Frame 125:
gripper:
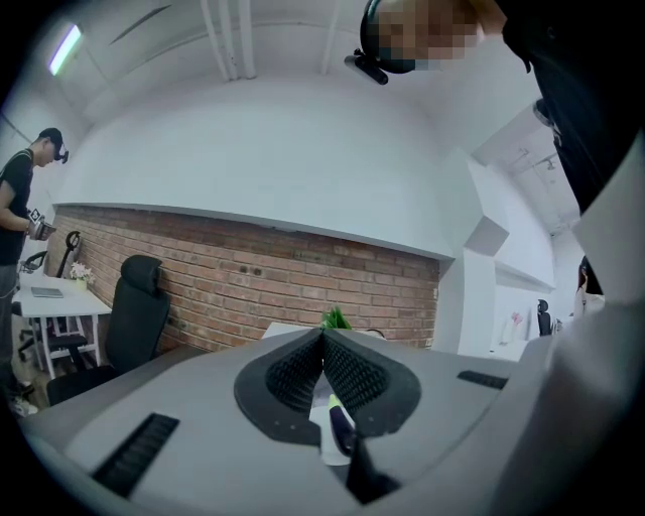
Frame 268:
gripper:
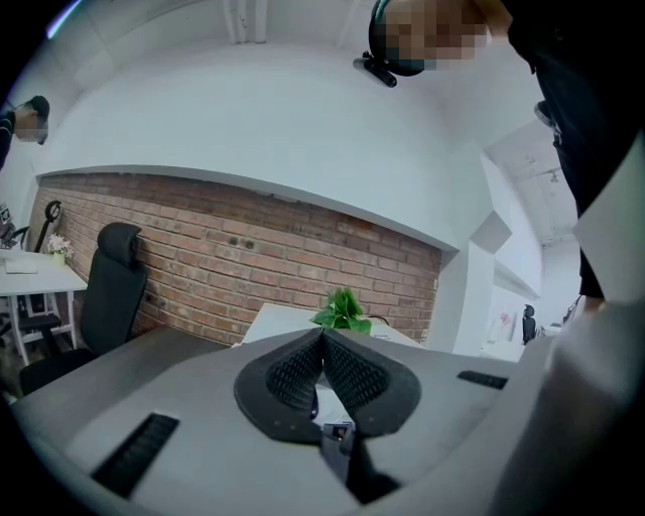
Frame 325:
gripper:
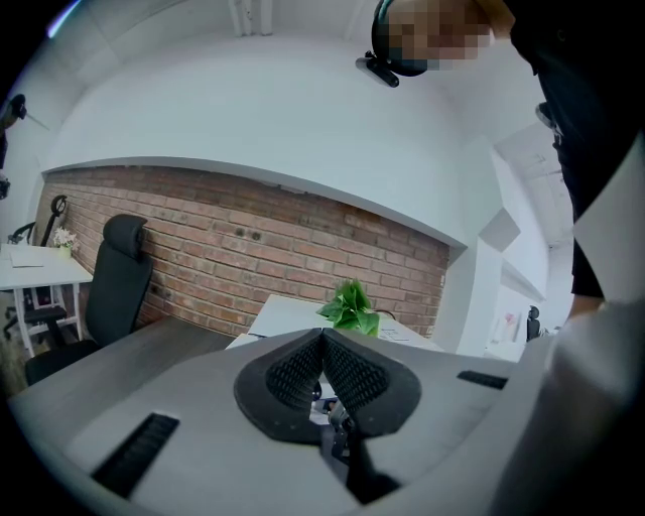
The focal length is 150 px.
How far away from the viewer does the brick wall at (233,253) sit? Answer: 56.4 cm
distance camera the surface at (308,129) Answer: 49.3 cm
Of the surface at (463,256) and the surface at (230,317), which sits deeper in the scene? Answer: The surface at (463,256)
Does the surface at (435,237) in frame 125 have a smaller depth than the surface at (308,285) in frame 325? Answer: Nope
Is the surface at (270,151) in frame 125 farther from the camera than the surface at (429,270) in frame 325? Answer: Nope
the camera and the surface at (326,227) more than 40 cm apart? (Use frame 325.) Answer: Yep
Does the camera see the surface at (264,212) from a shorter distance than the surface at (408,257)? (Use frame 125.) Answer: Yep
